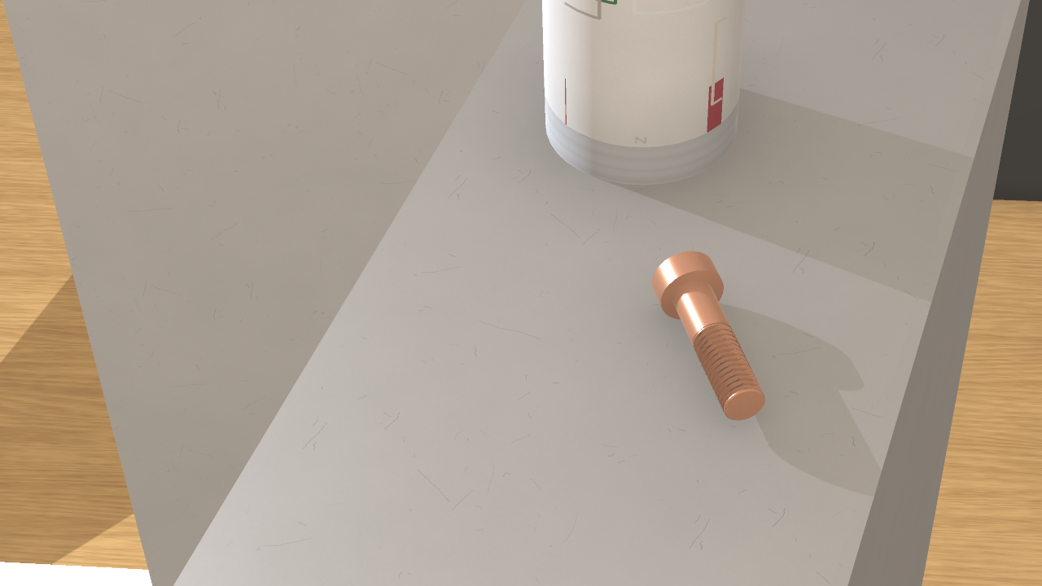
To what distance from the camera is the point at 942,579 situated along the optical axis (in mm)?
2197

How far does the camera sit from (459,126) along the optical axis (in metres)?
0.622

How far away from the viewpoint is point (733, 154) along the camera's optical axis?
60.8 cm

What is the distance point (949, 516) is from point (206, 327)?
1.544 meters

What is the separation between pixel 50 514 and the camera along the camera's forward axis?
2.302 m

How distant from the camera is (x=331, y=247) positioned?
2.806 ft

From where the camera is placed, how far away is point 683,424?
52.7 cm

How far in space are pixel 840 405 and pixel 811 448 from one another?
1.8 centimetres

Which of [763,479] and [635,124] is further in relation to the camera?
[635,124]

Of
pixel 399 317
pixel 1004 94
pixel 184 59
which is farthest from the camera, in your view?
pixel 184 59

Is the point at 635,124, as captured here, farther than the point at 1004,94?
No

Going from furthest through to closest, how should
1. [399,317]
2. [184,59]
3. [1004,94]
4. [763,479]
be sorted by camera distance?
[184,59] → [1004,94] → [399,317] → [763,479]

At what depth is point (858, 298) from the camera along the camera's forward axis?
0.560 metres

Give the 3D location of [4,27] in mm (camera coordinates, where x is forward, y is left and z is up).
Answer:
(3015, 798, 410)

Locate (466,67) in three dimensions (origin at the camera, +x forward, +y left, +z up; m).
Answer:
(0.798, 0.022, 0.092)

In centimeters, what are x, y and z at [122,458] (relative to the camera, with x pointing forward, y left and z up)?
(92.9, 19.0, -7.9)

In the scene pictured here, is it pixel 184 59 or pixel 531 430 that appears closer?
pixel 531 430

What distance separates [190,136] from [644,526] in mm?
367

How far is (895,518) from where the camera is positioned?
0.621 m

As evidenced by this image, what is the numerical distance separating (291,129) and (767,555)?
0.376m

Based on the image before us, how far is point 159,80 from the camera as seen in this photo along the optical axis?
78.2cm

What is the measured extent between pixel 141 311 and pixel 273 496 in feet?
1.219

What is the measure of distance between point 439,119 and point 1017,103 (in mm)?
1863
